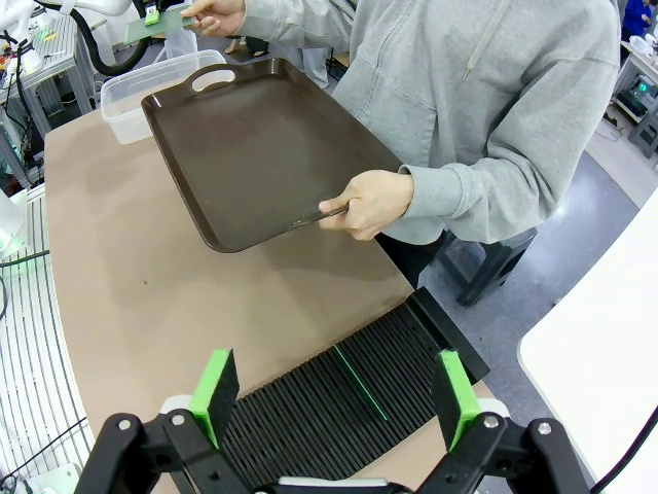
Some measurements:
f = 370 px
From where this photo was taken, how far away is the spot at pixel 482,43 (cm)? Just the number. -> 42.2
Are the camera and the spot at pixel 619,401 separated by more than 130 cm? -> no
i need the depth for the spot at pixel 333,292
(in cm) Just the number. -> 62.4
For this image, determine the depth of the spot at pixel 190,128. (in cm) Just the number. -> 53.4
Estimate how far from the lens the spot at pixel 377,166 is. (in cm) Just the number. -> 55.1
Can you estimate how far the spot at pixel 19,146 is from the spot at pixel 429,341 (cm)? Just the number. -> 237.7
